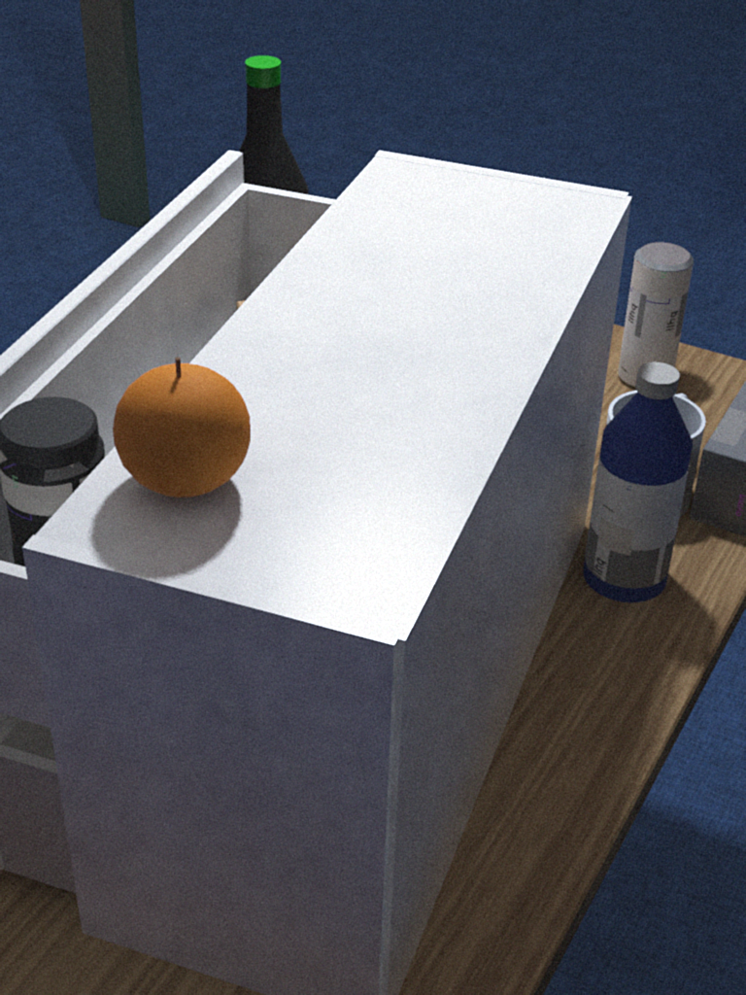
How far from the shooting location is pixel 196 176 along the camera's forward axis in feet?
11.432

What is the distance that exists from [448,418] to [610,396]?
0.608 meters

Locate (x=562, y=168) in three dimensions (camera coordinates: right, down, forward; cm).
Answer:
(47.1, -81.6, 357.3)

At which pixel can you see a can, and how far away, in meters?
(655, 308), 1.323 meters

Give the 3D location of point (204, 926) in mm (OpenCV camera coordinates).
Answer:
(-96, 245, 823)

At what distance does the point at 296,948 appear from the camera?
80.4cm

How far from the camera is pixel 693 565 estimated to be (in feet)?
3.838

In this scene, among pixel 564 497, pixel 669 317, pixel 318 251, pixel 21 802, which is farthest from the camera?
pixel 669 317

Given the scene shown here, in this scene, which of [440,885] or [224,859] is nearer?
[224,859]

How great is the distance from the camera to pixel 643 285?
1.317 m

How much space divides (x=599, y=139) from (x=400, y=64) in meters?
0.718

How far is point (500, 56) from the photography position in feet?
13.765

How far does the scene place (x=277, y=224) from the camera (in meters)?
1.120

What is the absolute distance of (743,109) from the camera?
12.844 feet

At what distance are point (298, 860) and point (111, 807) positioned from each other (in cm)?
11.1

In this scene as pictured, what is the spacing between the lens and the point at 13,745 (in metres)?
0.852

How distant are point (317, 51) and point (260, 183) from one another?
3.119 metres

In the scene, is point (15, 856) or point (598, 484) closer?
point (15, 856)
